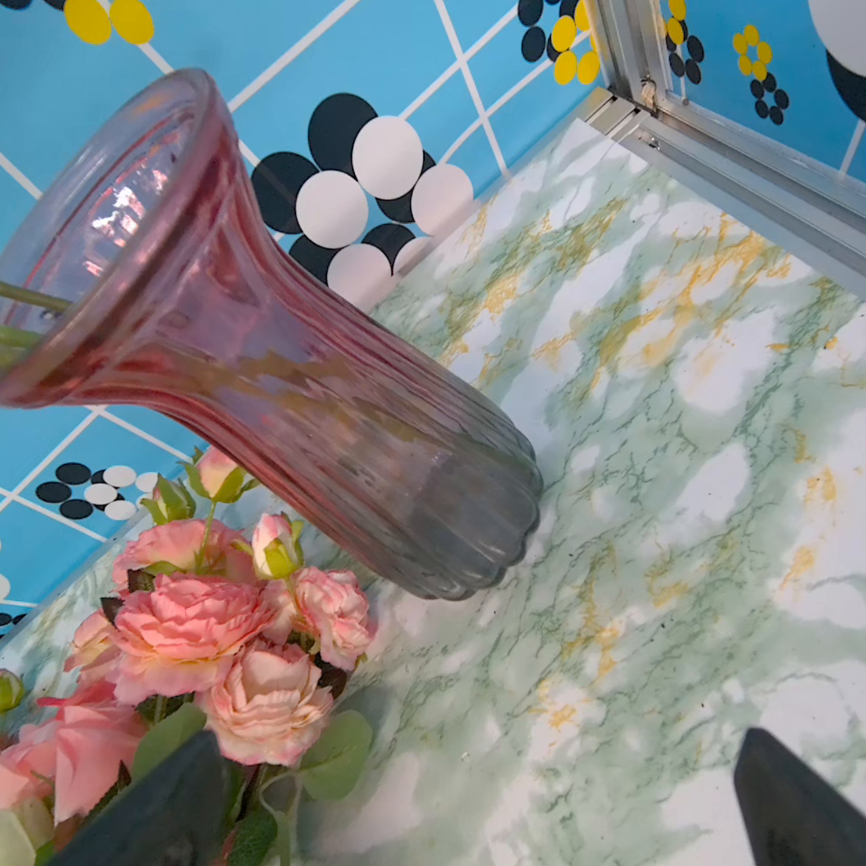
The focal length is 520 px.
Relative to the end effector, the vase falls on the left.
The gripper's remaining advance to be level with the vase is 0.071 metres.
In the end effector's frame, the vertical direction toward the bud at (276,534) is down.
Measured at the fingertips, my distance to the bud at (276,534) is 0.201 metres.
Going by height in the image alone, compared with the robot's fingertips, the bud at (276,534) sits higher.
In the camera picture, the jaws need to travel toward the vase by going up.
